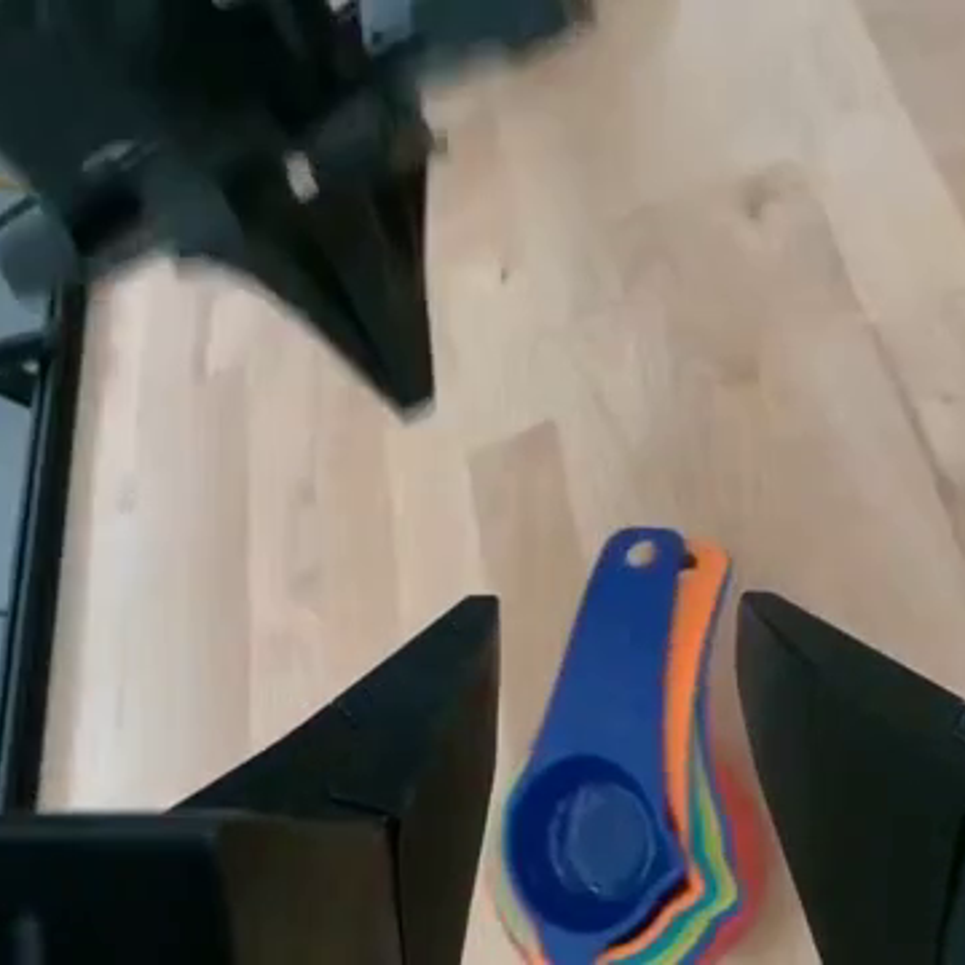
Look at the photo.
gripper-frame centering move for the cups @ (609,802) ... right by 0.008 m, down by 0.125 m
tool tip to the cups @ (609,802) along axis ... 0.120 m
